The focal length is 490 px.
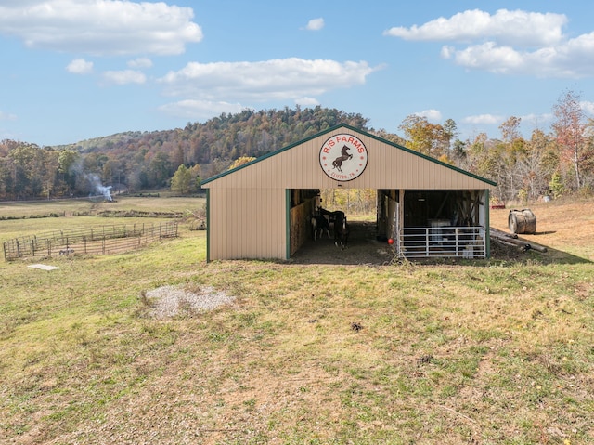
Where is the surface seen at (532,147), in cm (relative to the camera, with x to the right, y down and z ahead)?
(2519, -805, 5228)

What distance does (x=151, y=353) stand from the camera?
9297mm

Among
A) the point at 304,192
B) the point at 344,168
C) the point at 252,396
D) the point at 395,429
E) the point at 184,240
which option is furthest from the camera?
the point at 184,240

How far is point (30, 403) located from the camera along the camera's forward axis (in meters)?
7.66

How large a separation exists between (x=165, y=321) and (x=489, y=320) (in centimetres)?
701

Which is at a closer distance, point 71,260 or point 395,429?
point 395,429

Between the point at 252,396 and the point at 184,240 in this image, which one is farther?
the point at 184,240

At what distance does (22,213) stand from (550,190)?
2388 inches

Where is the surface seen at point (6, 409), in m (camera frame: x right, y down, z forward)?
(-4.48, 2.88, 7.53)

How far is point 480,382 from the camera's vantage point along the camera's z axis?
7.43 metres

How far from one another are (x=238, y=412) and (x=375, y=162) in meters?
11.4

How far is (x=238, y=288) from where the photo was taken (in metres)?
13.5

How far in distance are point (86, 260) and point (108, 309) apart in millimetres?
12428

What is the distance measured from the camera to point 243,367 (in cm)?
844

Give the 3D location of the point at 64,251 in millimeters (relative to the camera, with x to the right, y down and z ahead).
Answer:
(-12735, 1576, 26750)

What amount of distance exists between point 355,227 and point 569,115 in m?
24.8

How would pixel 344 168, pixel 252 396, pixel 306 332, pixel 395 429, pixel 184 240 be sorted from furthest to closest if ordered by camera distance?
pixel 184 240 > pixel 344 168 > pixel 306 332 > pixel 252 396 > pixel 395 429

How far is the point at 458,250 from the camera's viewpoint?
56.0 feet

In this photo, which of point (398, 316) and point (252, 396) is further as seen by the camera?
point (398, 316)

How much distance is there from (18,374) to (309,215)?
52.9 ft

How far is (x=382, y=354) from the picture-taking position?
8.65 meters

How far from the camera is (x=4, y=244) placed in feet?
92.5

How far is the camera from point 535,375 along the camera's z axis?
7.53m
